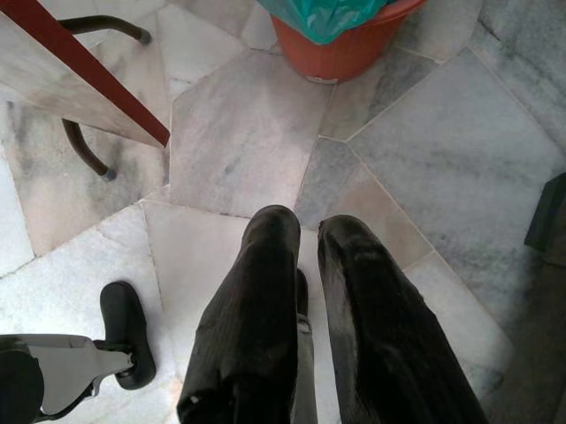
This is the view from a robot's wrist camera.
sensor-to-spot at column 47, row 166 distance: 68.2 cm
the spot at column 434, row 81 depth (from camera): 66.3 cm
the floor at column 252, row 132 z distance from camera: 67.1 cm
